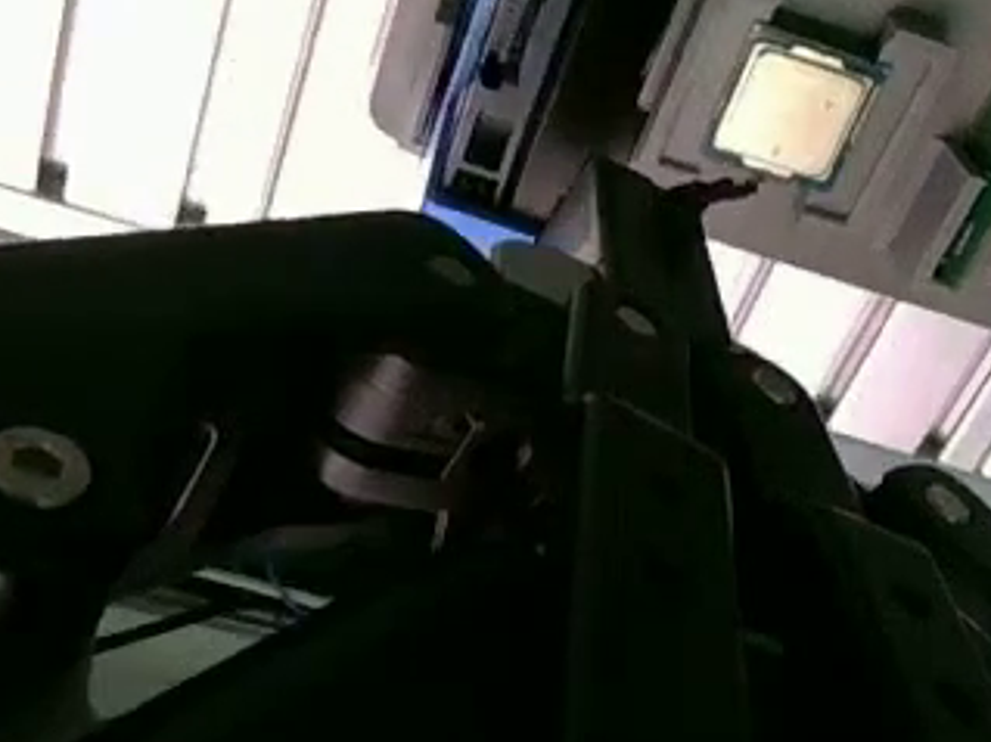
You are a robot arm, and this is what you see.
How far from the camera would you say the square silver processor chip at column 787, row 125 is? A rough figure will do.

It's 31 centimeters away.

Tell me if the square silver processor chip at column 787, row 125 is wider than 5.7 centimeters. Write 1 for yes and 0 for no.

0

